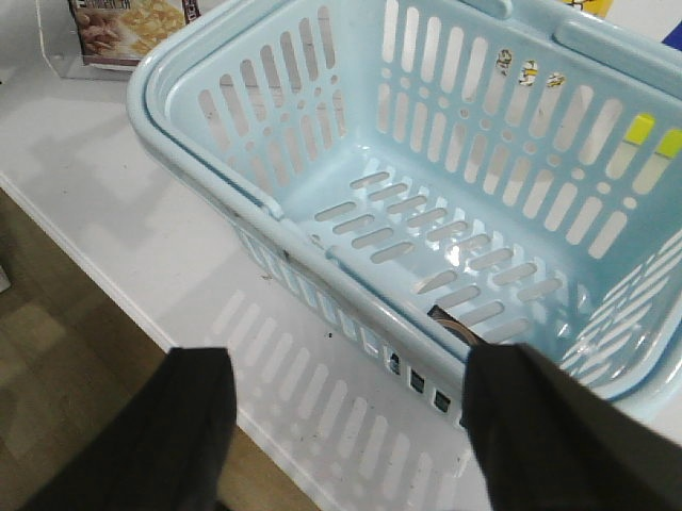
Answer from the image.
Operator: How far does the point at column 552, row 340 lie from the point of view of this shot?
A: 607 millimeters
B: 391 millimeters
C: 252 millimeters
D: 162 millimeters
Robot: B
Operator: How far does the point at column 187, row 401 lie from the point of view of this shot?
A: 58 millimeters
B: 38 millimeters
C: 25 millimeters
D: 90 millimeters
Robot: D
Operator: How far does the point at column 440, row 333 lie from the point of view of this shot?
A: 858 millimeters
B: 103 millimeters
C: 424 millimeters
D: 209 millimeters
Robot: D
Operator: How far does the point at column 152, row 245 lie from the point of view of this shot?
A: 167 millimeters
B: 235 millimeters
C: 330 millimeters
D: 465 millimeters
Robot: D
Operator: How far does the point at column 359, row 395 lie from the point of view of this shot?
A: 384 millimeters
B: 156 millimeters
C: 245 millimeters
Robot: A
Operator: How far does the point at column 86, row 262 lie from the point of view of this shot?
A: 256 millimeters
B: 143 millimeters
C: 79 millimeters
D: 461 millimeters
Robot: D
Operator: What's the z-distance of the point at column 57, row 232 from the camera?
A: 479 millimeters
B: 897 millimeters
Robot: A
